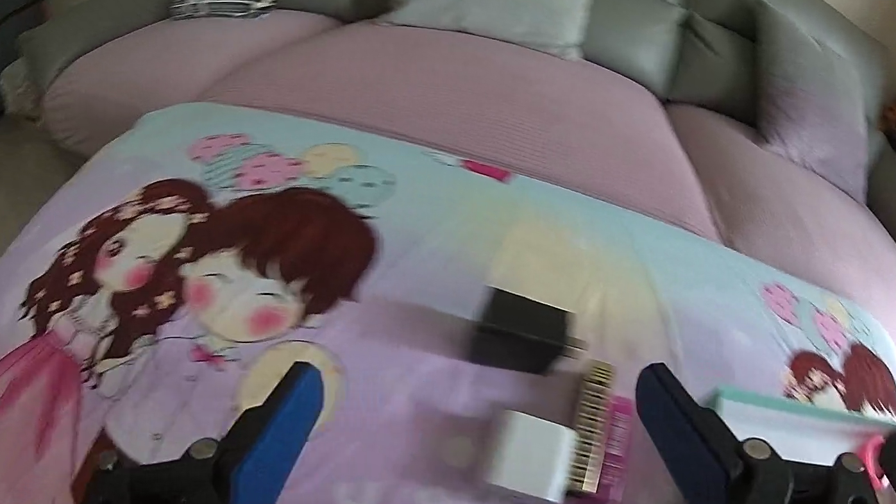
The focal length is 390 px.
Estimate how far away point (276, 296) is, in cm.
23.2
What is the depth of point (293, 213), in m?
0.282
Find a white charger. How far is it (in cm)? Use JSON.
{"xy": [529, 460], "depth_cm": 17.4}
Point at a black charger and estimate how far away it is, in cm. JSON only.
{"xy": [523, 336], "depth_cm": 20.7}
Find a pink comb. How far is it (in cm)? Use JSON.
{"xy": [616, 455], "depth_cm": 19.4}
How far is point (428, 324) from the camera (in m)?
0.241
